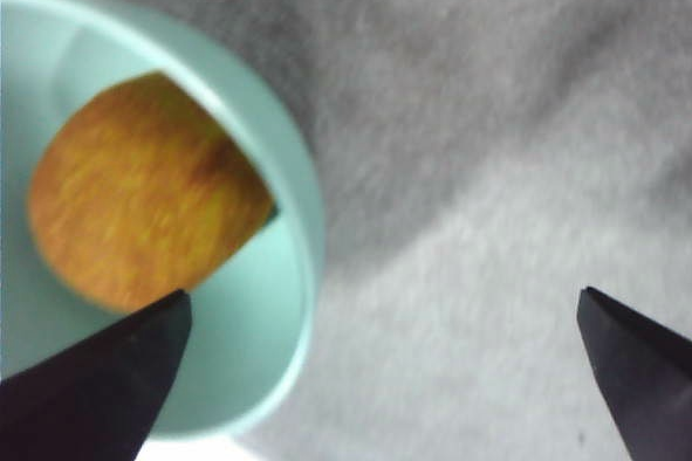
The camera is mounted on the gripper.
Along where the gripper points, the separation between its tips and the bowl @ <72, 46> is 5 cm.
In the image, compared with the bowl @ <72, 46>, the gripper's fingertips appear lower.
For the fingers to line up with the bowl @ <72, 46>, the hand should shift 9 cm to the left.
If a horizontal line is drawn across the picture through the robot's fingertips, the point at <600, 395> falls below it.
